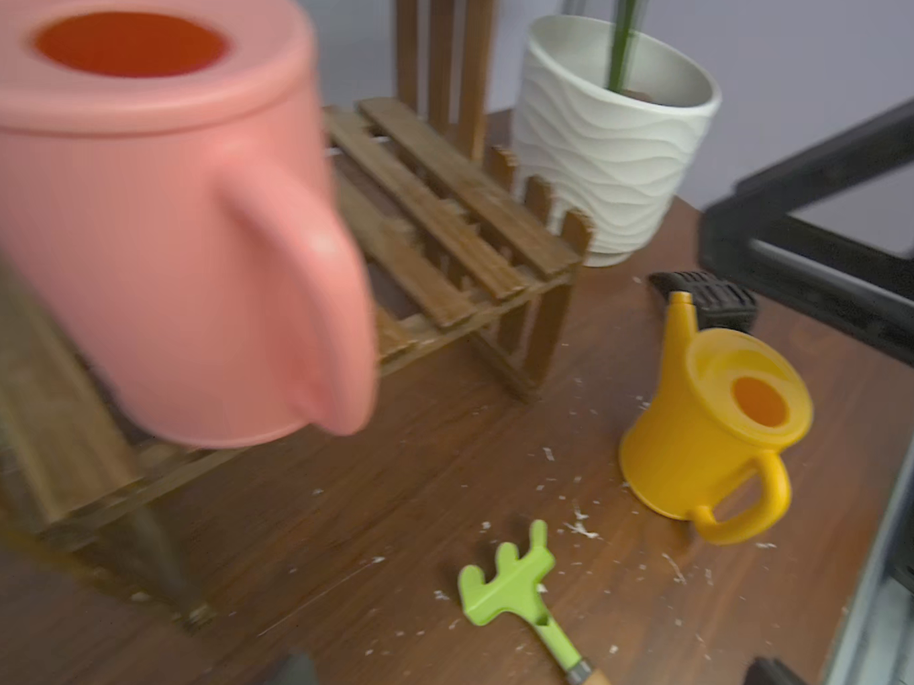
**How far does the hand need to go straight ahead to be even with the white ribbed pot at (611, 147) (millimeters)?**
approximately 431 millimeters

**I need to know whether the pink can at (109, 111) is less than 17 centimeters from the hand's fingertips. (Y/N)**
Y

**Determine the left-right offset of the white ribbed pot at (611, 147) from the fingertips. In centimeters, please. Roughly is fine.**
right: 9 centimeters

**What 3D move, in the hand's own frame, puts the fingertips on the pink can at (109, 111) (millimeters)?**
left: 83 millimeters, then up: 94 millimeters, then forward: 42 millimeters

